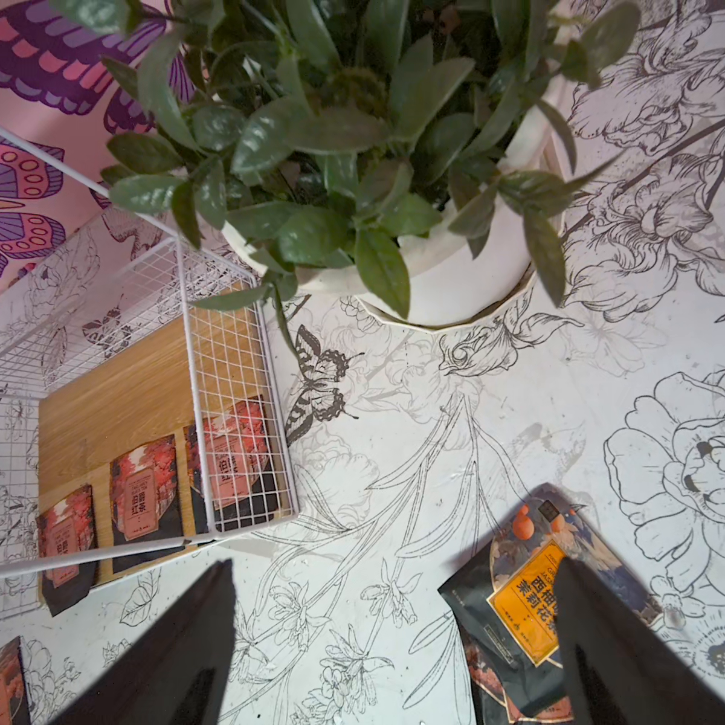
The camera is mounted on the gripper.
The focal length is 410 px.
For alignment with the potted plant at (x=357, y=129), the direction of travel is left.
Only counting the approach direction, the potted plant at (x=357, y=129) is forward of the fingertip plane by 2 in.
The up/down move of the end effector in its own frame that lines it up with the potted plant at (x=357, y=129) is 4 in up.
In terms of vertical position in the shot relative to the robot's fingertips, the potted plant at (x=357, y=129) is further up.
